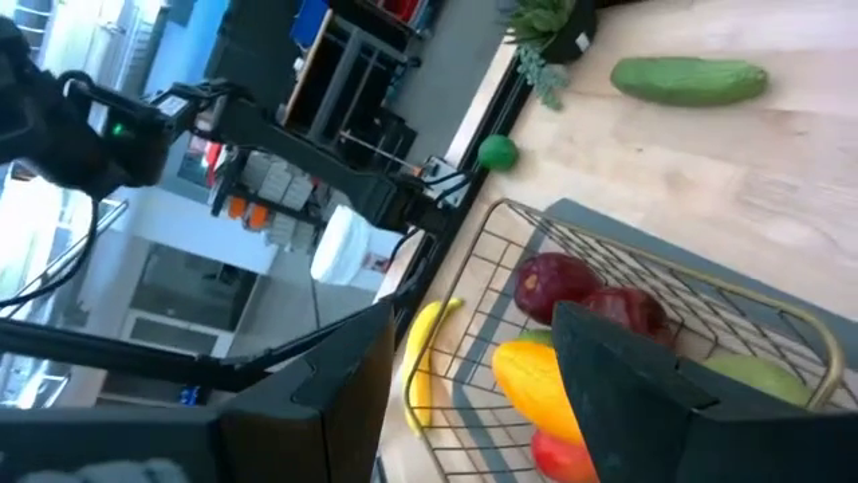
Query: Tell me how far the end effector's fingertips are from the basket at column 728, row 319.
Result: 11.4 inches.
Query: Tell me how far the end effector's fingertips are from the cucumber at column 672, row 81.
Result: 15.1 inches.
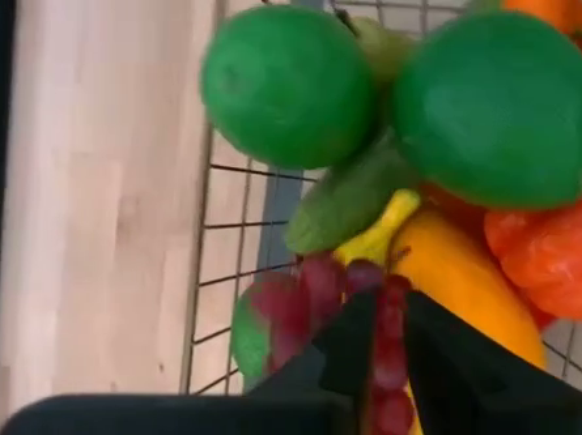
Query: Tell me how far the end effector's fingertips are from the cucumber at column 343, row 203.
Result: 3.9 inches.
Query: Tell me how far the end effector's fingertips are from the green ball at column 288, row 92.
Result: 3.5 inches.
